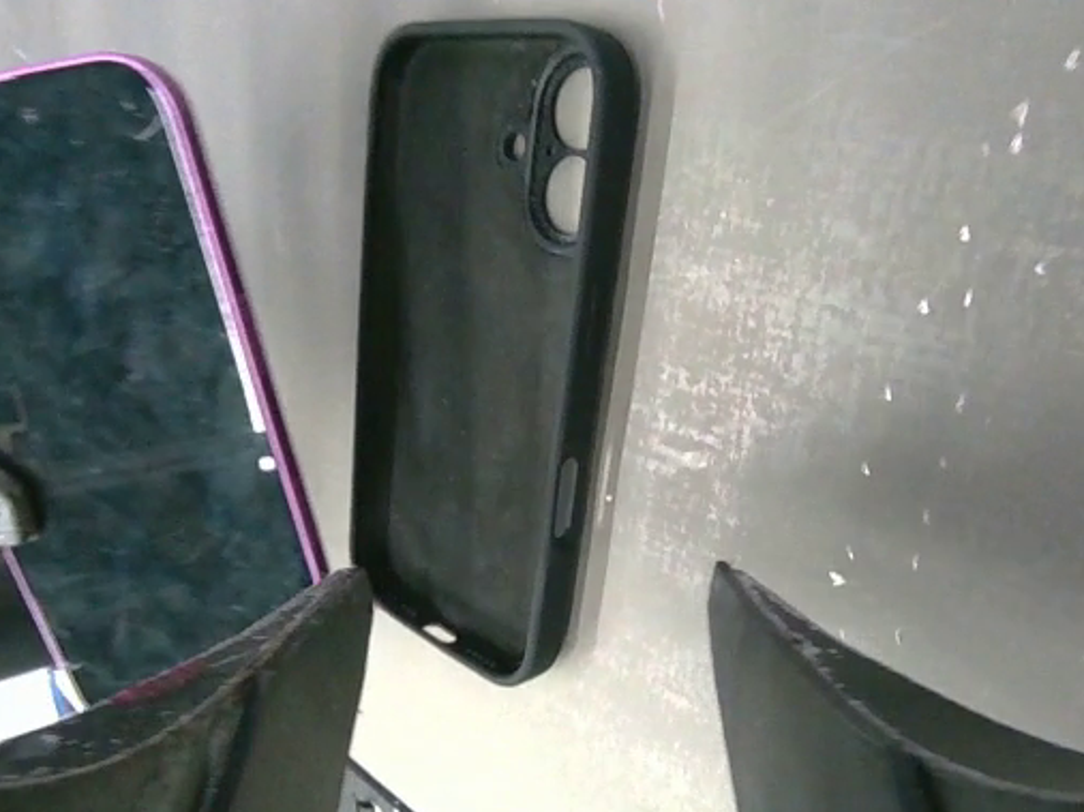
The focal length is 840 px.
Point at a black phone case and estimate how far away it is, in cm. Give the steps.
Position in the image: (487, 313)
Edges: (444, 650), (514, 22)
Size in pixels = sqrt((514 - 444)^2 + (650 - 22)^2) = 632 px
Physical size: about 15.4 cm
Depth = focal length * physical size / size in pixels = 840 * 15.4 / 632 = 20.5 cm
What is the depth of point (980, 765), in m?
0.069
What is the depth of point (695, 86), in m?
0.159
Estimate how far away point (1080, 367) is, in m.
0.125
